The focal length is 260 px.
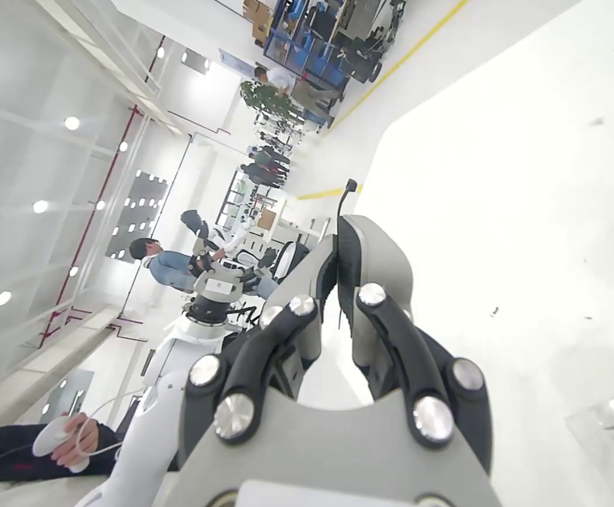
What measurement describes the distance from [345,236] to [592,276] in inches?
9.00

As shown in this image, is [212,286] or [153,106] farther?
[153,106]

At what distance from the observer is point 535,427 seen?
204 mm

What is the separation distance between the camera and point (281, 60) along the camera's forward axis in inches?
189.16

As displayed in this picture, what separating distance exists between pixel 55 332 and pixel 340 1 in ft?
27.755

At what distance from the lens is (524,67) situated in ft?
0.999

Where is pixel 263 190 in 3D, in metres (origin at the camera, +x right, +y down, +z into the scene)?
(-1.015, -1.581, 6.470)

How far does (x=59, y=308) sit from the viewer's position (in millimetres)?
6615

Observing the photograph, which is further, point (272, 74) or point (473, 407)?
point (272, 74)

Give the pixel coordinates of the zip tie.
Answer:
(340, 205)

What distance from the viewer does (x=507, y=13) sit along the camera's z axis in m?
1.281

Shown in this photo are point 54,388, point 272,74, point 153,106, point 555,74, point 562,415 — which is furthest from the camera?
point 153,106

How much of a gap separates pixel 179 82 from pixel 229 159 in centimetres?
208.5

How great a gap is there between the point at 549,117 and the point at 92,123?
7836 millimetres

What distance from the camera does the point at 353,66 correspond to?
3.358 meters

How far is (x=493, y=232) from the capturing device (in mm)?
285

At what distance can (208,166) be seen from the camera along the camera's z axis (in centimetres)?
684.4

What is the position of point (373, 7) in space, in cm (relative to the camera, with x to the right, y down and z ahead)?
(90.9, -333.0, 317.1)
